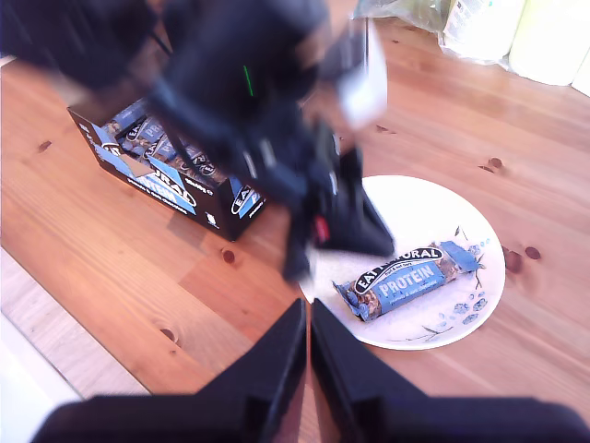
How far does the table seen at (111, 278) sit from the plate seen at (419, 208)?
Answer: 33.5 cm
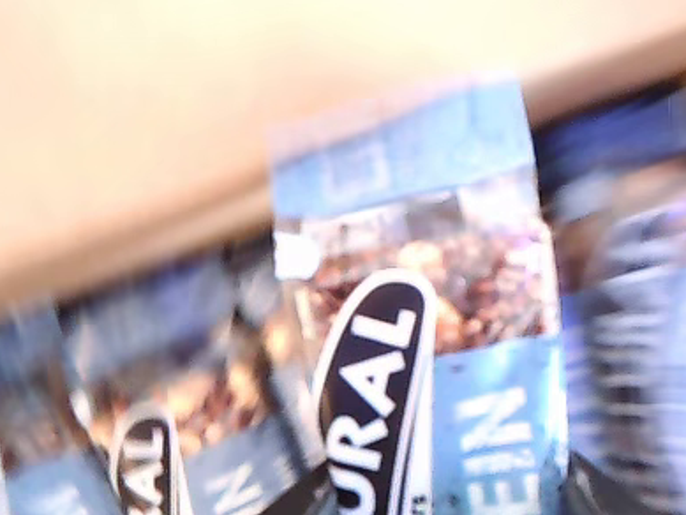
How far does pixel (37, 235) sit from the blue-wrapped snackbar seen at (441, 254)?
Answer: 7.0 cm
